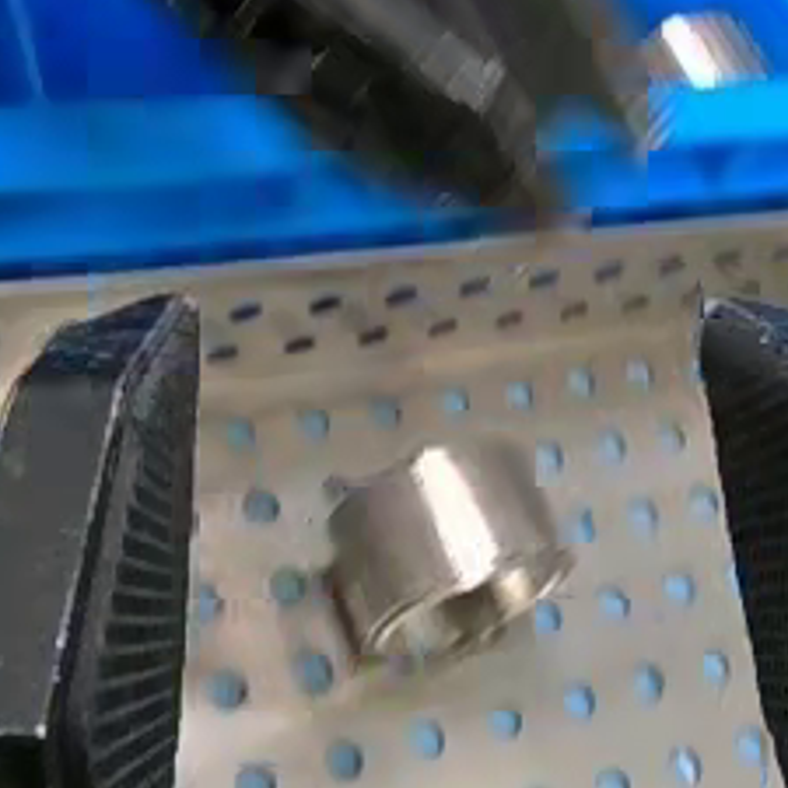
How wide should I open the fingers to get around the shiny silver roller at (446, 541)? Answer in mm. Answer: 37 millimeters
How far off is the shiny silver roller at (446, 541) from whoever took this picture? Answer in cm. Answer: 21.3 centimeters
